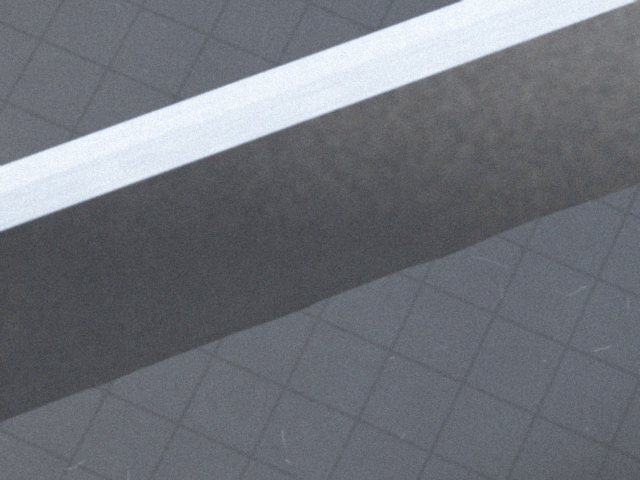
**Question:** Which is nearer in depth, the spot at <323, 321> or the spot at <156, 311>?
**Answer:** the spot at <156, 311>

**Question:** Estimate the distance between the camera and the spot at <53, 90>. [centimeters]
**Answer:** It's 100.8 centimeters away.

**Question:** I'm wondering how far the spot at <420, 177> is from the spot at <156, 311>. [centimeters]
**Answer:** I'd say 8.9 centimeters.

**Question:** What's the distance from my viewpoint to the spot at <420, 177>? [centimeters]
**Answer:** About 68.6 centimeters from the camera.

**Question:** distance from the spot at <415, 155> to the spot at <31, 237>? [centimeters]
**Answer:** About 11.8 centimeters, straight-line.

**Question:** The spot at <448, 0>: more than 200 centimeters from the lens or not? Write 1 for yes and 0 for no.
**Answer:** 0

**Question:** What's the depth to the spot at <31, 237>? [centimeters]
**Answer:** Looks like 61.8 centimeters.

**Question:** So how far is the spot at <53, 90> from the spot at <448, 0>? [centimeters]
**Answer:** 17.7 centimeters or so.

